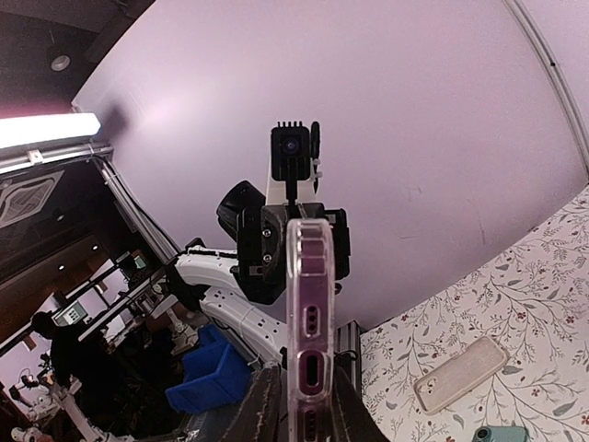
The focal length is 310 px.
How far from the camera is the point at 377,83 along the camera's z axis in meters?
0.582

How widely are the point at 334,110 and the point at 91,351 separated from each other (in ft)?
10.170

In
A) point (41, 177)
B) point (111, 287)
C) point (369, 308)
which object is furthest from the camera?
point (111, 287)

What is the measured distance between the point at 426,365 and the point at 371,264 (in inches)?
10.88

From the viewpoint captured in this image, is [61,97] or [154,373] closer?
[61,97]

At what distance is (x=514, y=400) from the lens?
0.295 meters

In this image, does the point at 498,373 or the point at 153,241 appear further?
the point at 153,241

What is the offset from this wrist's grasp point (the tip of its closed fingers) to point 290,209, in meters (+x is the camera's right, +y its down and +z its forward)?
(-0.006, -0.061, 0.181)

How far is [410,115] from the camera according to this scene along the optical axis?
592 mm

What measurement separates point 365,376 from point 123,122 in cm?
79.6

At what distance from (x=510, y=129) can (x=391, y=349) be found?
53.7cm

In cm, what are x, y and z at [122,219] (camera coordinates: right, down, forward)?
(-51.5, 0.1, 83.7)

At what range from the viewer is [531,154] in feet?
1.859

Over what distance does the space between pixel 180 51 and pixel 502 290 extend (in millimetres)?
834

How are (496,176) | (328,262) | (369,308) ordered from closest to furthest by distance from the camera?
1. (328,262)
2. (496,176)
3. (369,308)

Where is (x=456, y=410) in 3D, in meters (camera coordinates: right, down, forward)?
(0.227, 0.271, 0.349)

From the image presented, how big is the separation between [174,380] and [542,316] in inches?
139.57

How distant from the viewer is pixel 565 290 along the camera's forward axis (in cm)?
36.8

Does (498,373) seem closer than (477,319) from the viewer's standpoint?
Yes

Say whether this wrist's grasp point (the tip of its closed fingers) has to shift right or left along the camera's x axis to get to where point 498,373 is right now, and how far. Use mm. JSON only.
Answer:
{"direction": "right", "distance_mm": 290}

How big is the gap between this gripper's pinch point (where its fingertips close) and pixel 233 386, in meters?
0.728

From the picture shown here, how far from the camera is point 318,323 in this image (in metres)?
0.072

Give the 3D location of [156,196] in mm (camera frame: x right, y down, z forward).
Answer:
(-343, -56, 722)

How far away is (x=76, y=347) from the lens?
2249 mm

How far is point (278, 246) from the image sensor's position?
25.0 cm

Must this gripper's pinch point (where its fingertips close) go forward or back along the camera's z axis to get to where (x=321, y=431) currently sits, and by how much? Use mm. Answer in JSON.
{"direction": "back", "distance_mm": 33}

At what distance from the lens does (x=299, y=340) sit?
0.233ft
